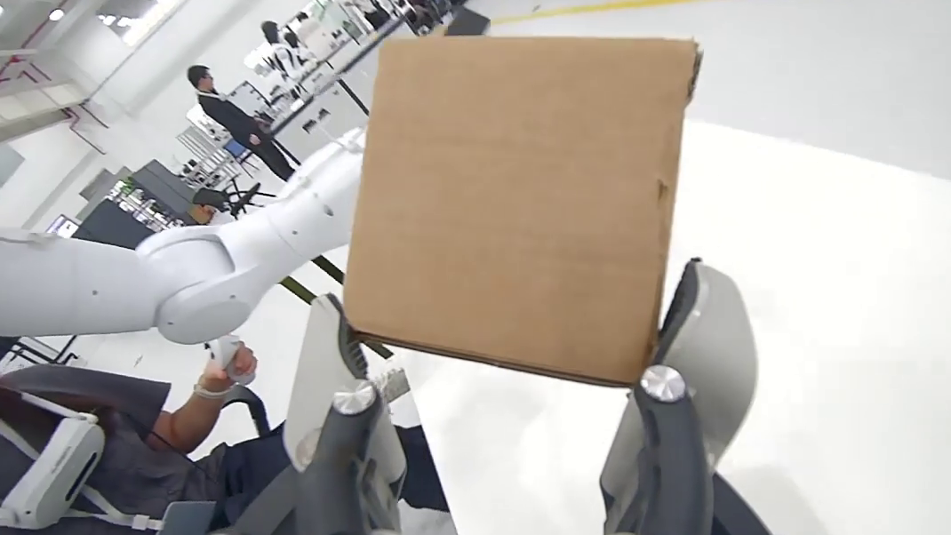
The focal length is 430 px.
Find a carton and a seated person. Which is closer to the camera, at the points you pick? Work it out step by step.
Carton: at (514, 197), depth ≈ 10.0 cm
Seated person: at (155, 475), depth ≈ 67.1 cm
Depths: 10.0 < 67.1
Answer: carton
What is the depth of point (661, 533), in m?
0.06
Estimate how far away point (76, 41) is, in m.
4.59
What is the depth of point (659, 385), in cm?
8.1
